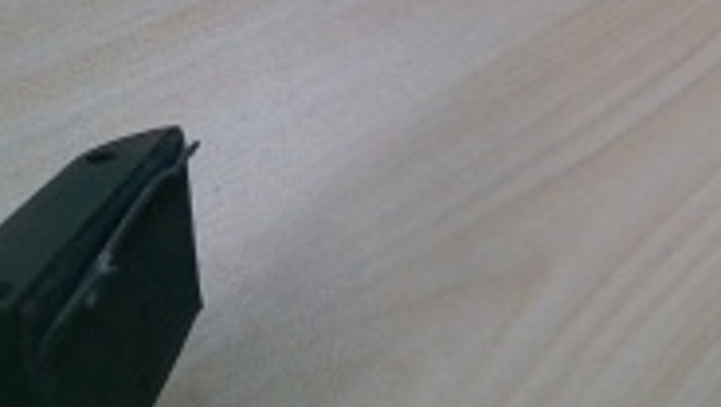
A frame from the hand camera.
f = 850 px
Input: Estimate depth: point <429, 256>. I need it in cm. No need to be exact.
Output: The camera is 15cm from point <429, 256>.
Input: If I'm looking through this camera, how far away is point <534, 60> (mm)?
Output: It's 172mm away.
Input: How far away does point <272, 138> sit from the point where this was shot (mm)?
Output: The camera is 151mm from point <272, 138>.
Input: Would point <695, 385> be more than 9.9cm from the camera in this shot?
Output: yes
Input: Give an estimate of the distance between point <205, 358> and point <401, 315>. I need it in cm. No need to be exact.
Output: Best guess: 3cm.
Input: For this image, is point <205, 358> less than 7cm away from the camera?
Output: no
